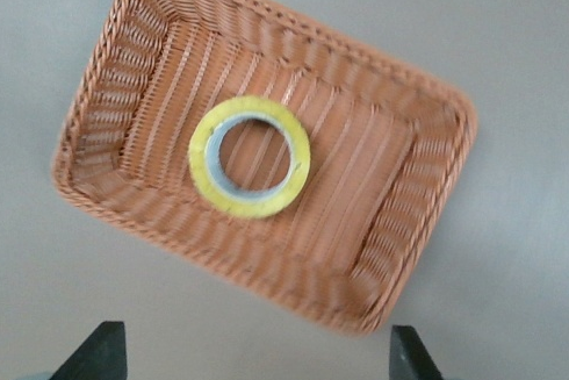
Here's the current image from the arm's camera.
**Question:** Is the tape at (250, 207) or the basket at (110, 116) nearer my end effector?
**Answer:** the tape

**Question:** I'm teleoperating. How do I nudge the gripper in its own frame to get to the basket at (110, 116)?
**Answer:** left by 6.5 inches, then up by 3.9 inches, then forward by 11.4 inches

